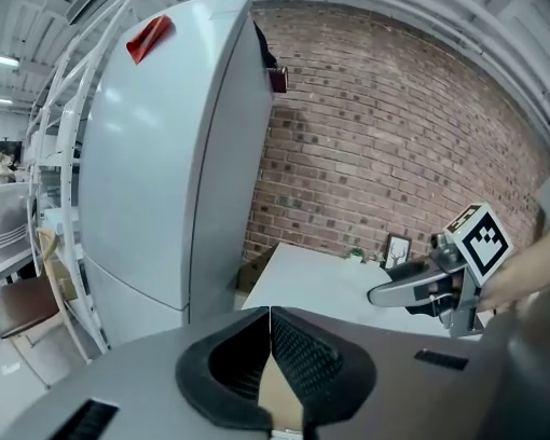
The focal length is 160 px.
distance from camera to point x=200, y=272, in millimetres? 402 mm
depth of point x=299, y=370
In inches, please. 2.5 in
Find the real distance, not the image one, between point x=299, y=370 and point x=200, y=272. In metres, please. 0.406 m
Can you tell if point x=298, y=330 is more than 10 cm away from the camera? No
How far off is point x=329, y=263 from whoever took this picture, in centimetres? 72.1 cm
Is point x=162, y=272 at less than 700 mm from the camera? Yes
